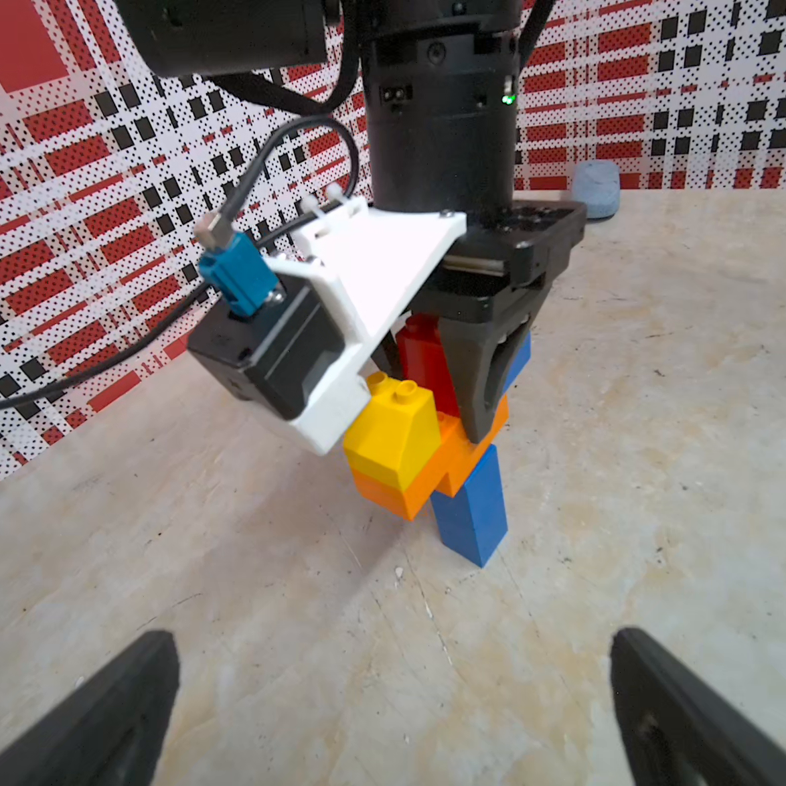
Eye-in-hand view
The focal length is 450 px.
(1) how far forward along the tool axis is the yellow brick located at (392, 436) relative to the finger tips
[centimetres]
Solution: ~9.4 centimetres
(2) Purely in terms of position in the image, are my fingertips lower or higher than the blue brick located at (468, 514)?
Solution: lower
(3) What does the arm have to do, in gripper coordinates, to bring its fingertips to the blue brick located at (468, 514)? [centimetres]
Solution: 4.6 centimetres to the right, 8.4 centimetres down, 13.8 centimetres forward
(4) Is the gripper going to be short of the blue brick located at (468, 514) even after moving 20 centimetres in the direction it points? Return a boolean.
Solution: false
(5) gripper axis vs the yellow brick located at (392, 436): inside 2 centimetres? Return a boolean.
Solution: true
